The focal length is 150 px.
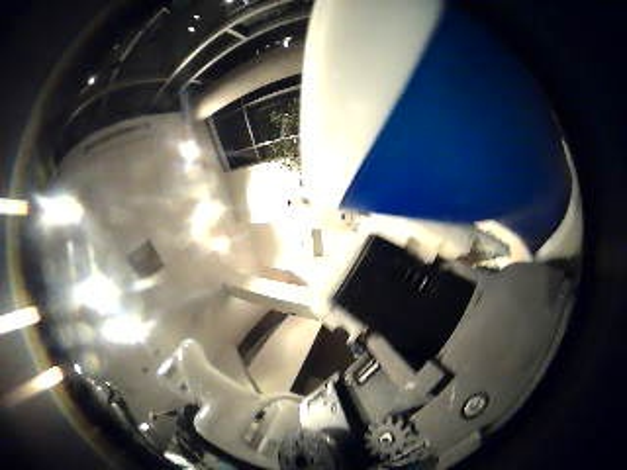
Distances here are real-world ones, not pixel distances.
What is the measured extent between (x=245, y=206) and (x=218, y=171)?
108.9 cm

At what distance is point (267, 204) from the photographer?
3.358 meters

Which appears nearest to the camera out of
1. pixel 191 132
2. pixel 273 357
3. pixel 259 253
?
pixel 191 132

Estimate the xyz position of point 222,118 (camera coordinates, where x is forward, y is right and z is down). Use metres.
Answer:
(2.579, -2.098, -2.640)

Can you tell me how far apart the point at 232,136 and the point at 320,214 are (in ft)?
9.154

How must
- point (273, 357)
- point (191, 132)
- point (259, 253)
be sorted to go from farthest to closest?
1. point (259, 253)
2. point (273, 357)
3. point (191, 132)

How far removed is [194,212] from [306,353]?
412.2 centimetres

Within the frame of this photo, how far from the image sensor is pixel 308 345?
3227mm

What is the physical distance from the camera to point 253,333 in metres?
3.888

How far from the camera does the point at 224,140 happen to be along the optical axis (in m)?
2.904

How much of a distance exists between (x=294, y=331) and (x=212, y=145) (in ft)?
16.783

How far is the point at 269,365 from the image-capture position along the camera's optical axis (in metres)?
2.747

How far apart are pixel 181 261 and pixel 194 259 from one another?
0.315 m

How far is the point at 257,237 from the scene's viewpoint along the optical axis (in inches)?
154.84

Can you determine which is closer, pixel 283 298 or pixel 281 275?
pixel 283 298

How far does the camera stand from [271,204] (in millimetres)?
3332

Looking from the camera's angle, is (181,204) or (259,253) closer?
(181,204)

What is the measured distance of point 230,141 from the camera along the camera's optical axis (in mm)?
2917

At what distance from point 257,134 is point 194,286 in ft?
11.647

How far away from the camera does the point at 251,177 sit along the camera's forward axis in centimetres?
319.2

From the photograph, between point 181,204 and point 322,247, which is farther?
point 322,247

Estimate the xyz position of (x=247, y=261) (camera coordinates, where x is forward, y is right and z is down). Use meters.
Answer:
(4.026, -1.847, 0.845)

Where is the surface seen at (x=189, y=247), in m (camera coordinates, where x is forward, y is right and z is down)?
(2.477, -2.505, 0.322)
